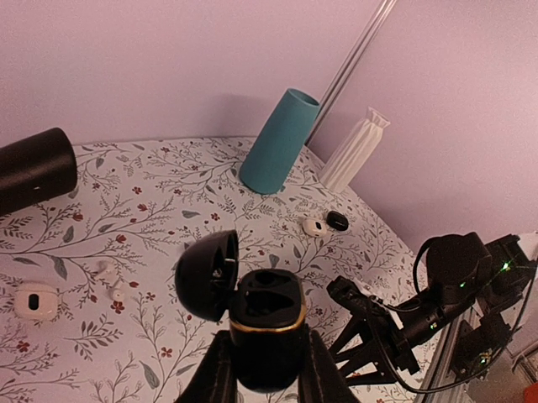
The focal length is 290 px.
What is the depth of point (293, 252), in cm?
51.2
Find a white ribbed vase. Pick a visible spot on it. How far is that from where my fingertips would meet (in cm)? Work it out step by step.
Where the fingertips would meet: pixel (267, 343), depth ≈ 9.4 cm
White ribbed vase: pixel (359, 144), depth ≈ 67.5 cm
Forward = object depth - fingertip depth = 67.5 - 9.4 = 58.1 cm
Right of the fingertips ≈ 23.0 cm
Down from the fingertips ≈ -18.3 cm
Straight-line distance = √(forward² + right² + down²) = √(58.1² + 23.0² + (-18.3)²) = 65.1 cm
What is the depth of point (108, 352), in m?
0.250
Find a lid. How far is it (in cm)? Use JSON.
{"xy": [206, 268], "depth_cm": 7.4}
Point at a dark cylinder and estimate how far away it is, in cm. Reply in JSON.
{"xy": [38, 164], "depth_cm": 28.6}
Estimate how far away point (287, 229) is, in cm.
55.3
